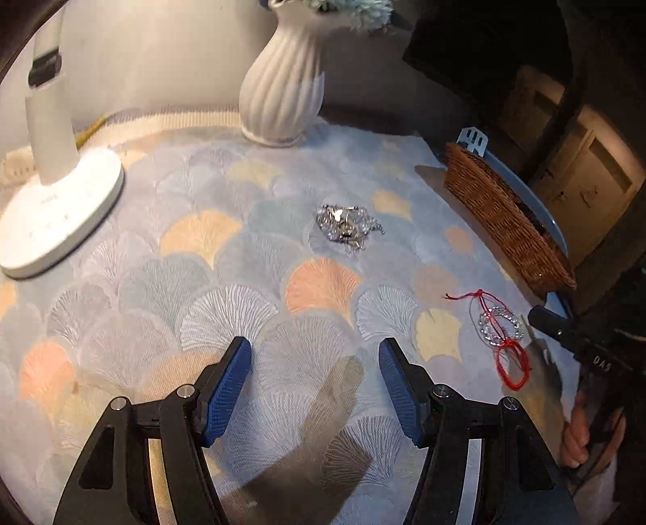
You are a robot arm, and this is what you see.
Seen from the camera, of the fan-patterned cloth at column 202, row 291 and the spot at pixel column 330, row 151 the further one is the spot at pixel column 330, row 151.
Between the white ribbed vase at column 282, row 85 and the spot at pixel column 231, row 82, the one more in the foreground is the white ribbed vase at column 282, row 85.
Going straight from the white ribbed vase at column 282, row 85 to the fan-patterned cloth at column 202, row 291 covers twenty centimetres.
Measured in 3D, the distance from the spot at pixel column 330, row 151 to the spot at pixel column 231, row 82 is seventeen centimetres.
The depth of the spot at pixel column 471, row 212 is thirty-three centimetres.
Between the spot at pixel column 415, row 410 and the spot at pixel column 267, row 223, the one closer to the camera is the spot at pixel column 415, row 410.
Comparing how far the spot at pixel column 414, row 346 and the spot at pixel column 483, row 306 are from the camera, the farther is the spot at pixel column 483, row 306.
